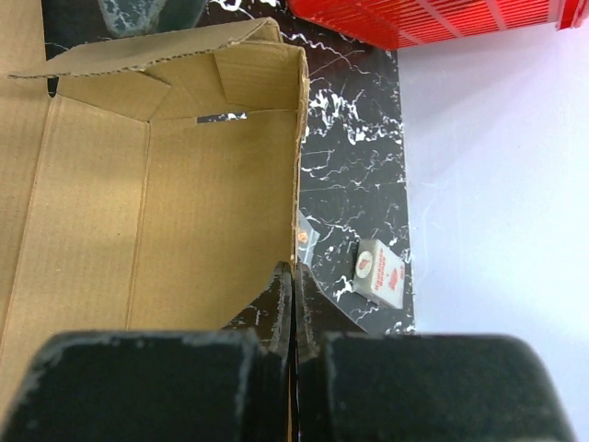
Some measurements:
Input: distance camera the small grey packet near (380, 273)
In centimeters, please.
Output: That's 46 centimeters.
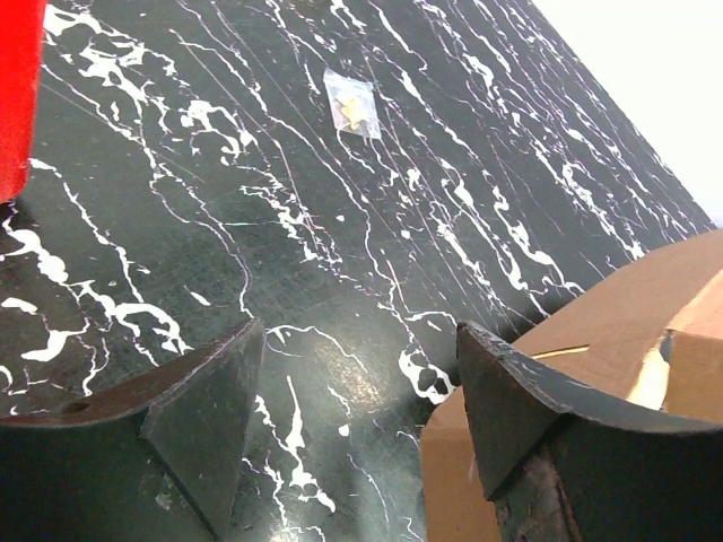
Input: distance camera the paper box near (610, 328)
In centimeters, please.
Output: That's 18 centimeters.
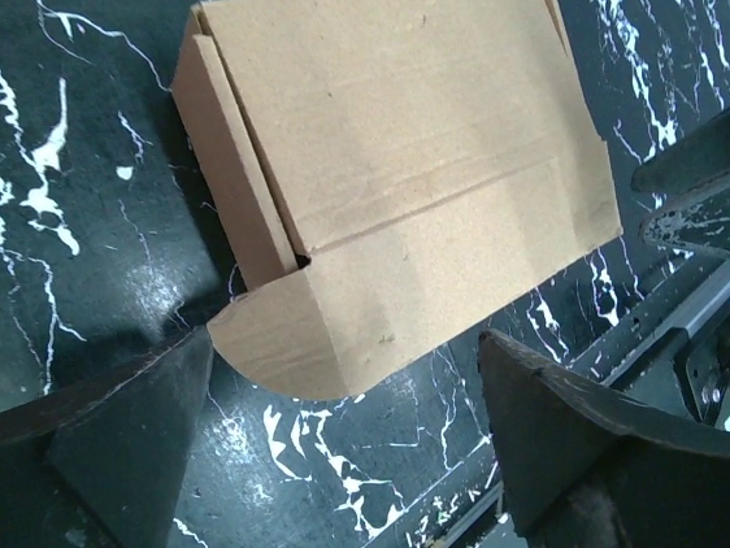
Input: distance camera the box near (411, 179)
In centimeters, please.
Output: That's 19 centimeters.
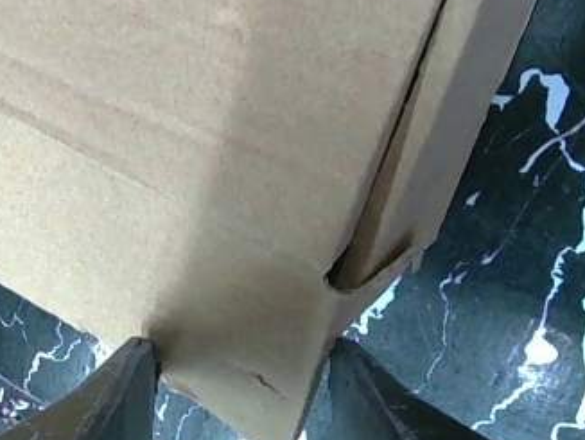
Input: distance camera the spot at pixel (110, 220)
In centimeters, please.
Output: That's 13 centimeters.
